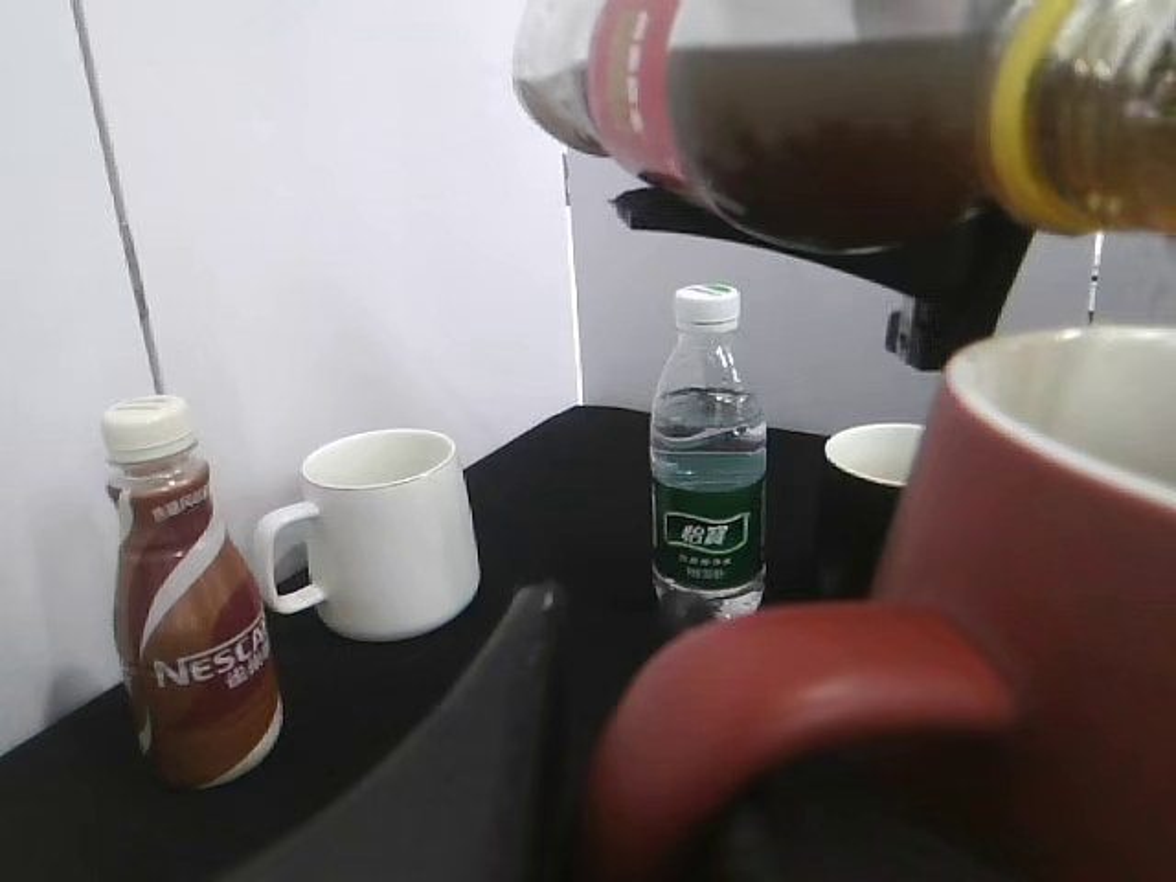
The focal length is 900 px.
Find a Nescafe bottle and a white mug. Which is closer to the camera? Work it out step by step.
Nescafe bottle: pixel (184, 607), depth ≈ 36.0 cm
White mug: pixel (386, 533), depth ≈ 46.4 cm
Comparison: 36.0 < 46.4
Answer: Nescafe bottle
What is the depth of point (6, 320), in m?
0.396
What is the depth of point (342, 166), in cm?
55.5
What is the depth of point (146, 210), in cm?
44.8
